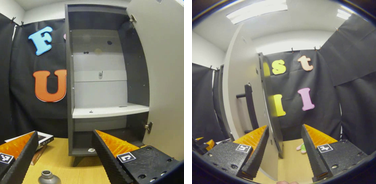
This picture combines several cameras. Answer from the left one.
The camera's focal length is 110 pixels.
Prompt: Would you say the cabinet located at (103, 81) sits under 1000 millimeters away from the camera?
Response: Yes.

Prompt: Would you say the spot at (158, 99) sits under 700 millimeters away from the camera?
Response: Yes.

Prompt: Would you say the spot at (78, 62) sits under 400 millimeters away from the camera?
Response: No.

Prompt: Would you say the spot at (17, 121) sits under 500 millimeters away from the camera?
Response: No.

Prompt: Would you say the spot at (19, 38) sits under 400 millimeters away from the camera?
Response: No.

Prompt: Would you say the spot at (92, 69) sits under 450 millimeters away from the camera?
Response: No.

